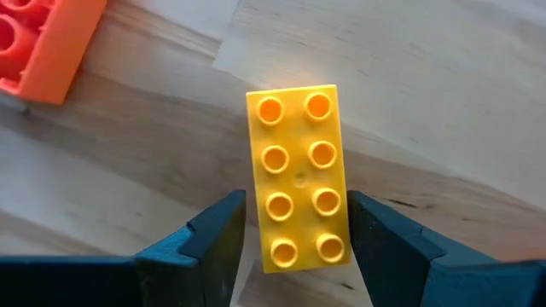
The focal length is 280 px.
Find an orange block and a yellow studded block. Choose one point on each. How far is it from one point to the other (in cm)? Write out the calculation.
Orange block: at (48, 26), depth ≈ 8.9 cm
Yellow studded block: at (296, 146), depth ≈ 9.5 cm
Difference across the image ≈ 9.0 cm
Depth difference = 9.5 − 8.9 = 0.6 cm
Distance = √(difference across the image² + depth difference²) = √(9.0² + 0.6²) = 9.0 cm
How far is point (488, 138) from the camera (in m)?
0.116
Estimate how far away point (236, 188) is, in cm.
11.6
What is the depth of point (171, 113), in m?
0.114
